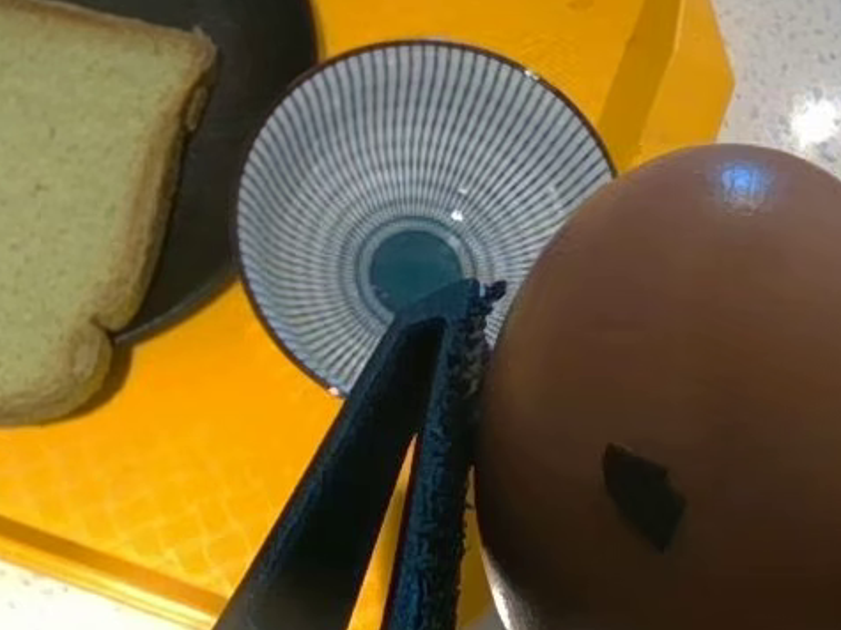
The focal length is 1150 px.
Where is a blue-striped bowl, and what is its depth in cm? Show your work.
Position in the image: (425, 158)
Edge pixels: (245, 281), (557, 92)
Size in pixels = sqrt((557 - 245)**2 + (281 - 92)**2) = 365 px
Actual size ~ 11.0 cm
Distance from the camera = focal length * actual size / size in pixels = 1150 * 11.0 / 365 = 34.7 cm
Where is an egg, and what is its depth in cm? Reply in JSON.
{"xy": [654, 317], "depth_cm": 9.3}
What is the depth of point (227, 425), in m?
0.363
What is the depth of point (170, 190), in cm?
35.3
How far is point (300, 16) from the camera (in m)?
0.374
